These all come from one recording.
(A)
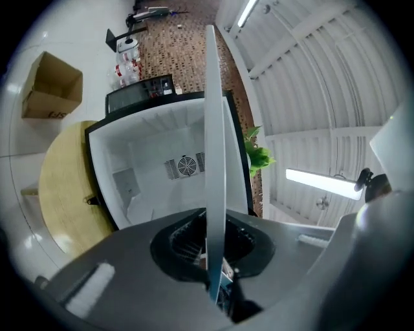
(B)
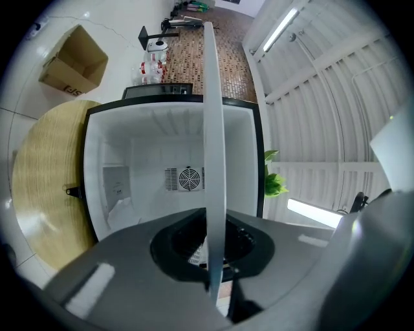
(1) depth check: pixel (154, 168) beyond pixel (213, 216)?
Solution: yes
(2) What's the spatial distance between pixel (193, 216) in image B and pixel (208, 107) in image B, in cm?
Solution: approximately 9.2 centimeters
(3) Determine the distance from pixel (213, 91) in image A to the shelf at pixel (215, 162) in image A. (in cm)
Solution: approximately 6.5 centimeters
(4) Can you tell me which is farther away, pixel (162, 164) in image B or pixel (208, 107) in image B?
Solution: pixel (162, 164) in image B
